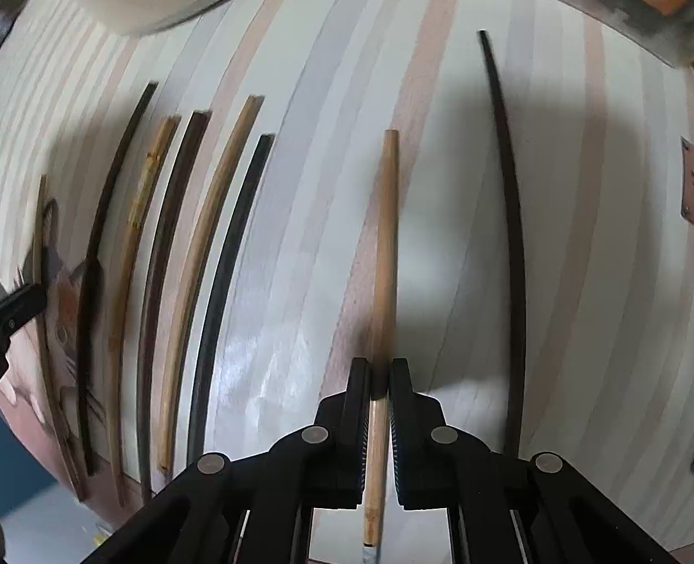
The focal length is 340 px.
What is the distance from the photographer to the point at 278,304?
0.400 ft

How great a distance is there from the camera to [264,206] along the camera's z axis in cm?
12.0

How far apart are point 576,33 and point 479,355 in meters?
0.15

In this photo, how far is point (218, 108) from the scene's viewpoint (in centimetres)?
12.0

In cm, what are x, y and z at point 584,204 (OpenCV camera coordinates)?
(9.0, -3.0, 10.4)

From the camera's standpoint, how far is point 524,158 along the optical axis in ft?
0.35

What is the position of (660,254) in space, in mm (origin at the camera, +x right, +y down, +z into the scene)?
(135, -12, 99)

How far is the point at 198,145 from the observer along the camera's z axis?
123 millimetres

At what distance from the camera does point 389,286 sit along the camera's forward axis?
0.382 feet

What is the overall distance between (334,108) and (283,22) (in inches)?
2.15

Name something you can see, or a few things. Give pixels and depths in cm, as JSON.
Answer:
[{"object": "tan chopstick", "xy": [387, 238], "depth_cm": 11.6}, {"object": "striped table", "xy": [300, 129], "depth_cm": 11.6}]

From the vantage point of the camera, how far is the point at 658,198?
9.8 centimetres

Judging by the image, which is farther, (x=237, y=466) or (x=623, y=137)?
(x=623, y=137)

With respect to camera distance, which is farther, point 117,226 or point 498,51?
point 117,226

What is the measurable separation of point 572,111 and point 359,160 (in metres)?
0.09

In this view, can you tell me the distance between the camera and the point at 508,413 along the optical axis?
4.46 inches

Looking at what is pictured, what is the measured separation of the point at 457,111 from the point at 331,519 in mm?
179

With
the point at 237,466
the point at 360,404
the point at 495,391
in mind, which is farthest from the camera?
the point at 495,391
